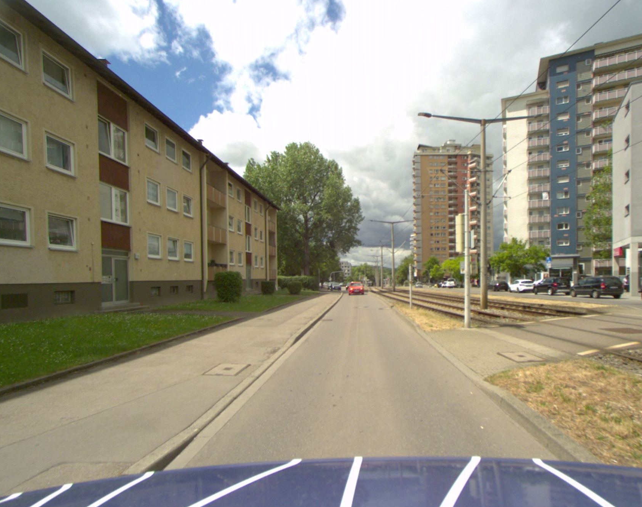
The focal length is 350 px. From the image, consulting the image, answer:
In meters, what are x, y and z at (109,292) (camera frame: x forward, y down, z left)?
(15.82, 1.74, 8.81)

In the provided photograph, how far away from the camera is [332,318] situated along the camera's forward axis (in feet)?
50.4

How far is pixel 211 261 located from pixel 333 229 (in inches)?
1188

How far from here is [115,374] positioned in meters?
6.27

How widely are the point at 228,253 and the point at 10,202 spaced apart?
16.1m

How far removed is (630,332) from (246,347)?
995 cm

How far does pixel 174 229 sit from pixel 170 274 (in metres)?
2.62

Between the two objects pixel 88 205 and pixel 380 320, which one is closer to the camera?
pixel 380 320

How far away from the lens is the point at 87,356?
708cm

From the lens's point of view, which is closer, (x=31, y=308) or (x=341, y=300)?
(x=31, y=308)

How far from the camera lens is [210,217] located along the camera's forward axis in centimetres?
2776

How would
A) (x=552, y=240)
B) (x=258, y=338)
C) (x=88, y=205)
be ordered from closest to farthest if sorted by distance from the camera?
(x=258, y=338)
(x=88, y=205)
(x=552, y=240)

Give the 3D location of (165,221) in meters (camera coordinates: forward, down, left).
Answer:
(19.93, -1.61, 8.13)

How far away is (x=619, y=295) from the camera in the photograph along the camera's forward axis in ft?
73.5

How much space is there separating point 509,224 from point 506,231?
284 inches

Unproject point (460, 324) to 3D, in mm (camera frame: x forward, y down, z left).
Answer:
(10259, 2218, -4405)

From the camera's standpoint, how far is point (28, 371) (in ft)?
20.0

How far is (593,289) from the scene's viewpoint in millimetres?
23159

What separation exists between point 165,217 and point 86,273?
617cm

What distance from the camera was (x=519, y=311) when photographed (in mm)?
15197

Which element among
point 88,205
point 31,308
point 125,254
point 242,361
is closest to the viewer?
point 242,361

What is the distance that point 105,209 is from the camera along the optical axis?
17.6 metres

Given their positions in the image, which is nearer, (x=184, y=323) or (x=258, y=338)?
(x=258, y=338)
